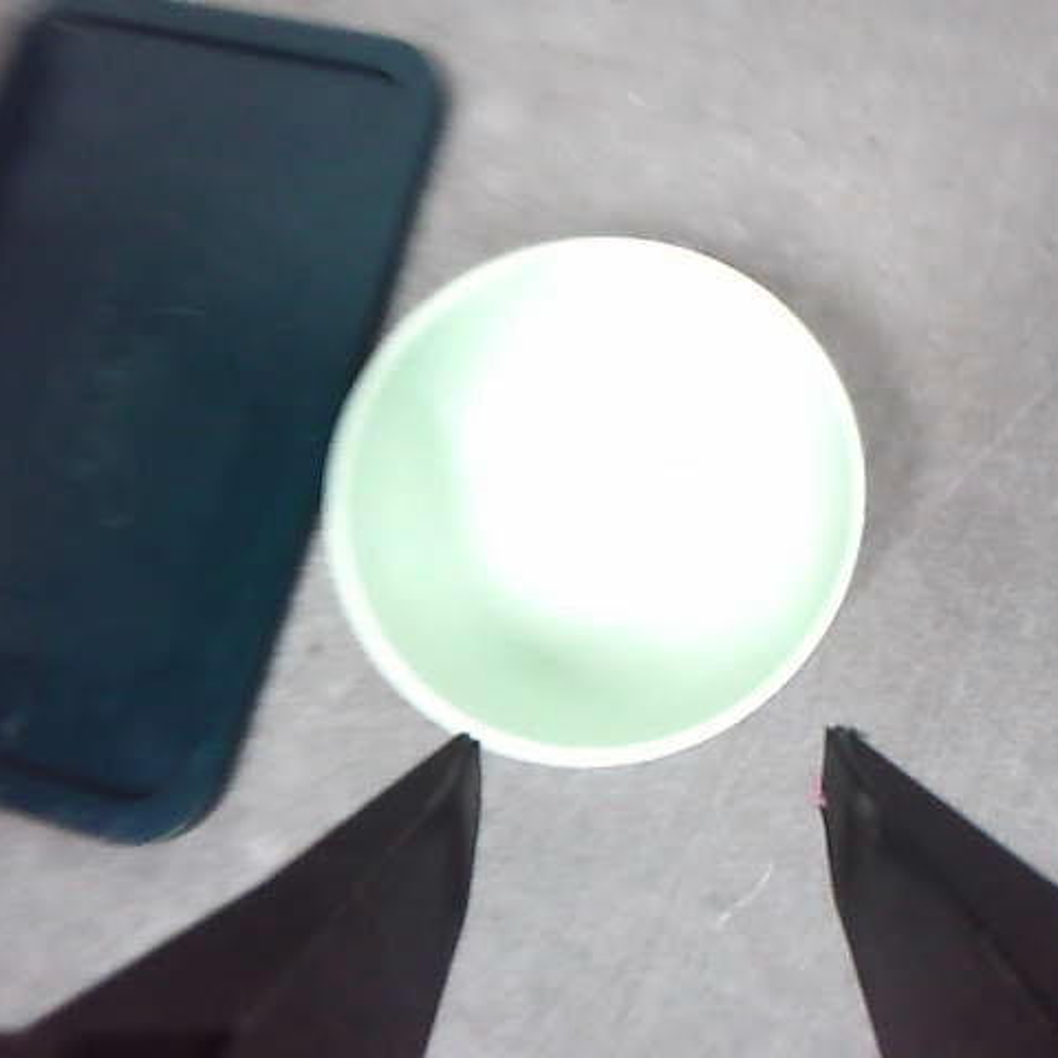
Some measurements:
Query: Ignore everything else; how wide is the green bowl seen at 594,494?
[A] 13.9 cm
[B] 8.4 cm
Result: [A] 13.9 cm
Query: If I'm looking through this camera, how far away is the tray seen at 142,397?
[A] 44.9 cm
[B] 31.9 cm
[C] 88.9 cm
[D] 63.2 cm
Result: [B] 31.9 cm
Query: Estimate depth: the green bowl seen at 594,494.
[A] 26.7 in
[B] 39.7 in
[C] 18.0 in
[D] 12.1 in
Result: [D] 12.1 in
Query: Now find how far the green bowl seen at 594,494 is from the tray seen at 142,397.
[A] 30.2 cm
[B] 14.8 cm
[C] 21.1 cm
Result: [B] 14.8 cm
